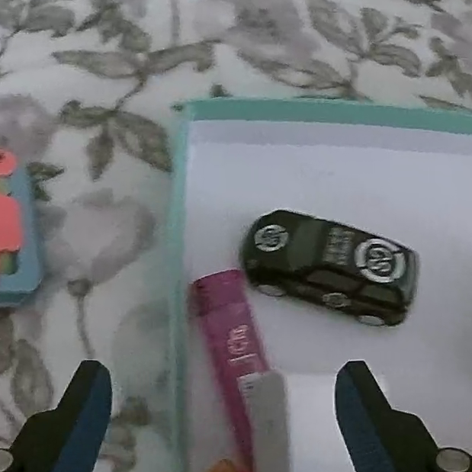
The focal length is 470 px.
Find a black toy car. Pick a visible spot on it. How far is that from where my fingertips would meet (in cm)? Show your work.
Where the fingertips would meet: pixel (218, 372), depth ≈ 13.1 cm
Black toy car: pixel (342, 268), depth ≈ 16.8 cm
Forward = object depth − fingertip depth = 16.8 − 13.1 = 3.7 cm
Right of the fingertips ≈ 4.5 cm
Down from the fingertips ≈ -2.8 cm
Distance = √(forward² + right² + down²) = √(3.7² + 4.5² + (-2.8)²) = 6.5 cm
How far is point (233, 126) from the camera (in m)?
0.208
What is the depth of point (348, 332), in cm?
18.7
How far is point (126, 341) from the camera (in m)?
0.186
